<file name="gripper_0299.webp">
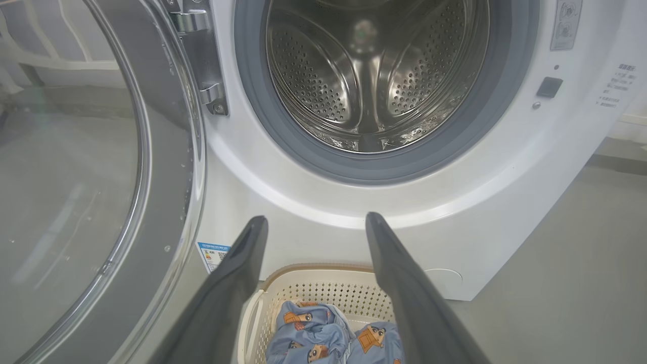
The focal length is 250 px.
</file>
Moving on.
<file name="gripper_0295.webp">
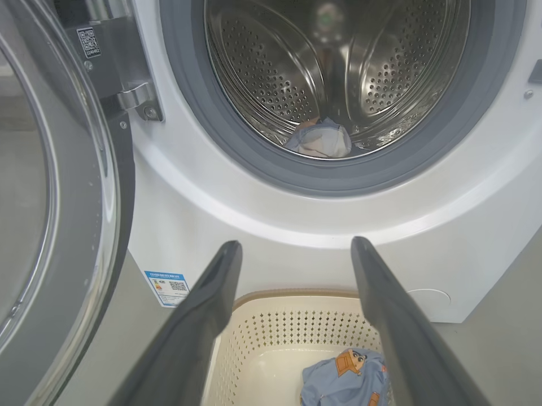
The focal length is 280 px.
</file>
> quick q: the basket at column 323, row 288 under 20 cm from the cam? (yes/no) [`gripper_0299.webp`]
no
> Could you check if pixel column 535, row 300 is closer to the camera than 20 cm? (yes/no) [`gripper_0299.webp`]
no
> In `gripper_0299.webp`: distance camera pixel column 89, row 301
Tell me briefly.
Looks like 19 cm.
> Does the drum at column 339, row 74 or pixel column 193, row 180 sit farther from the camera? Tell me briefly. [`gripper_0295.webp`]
It would be the drum at column 339, row 74.
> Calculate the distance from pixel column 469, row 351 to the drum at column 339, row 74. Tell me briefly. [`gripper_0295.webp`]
Straight line: 58 cm.
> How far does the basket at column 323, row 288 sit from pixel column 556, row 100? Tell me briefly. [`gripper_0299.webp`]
Around 45 cm, point to point.
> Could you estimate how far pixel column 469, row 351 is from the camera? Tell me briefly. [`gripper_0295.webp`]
Maybe 46 cm.
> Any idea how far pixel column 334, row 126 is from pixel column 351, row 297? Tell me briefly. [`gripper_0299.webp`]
They're about 42 cm apart.
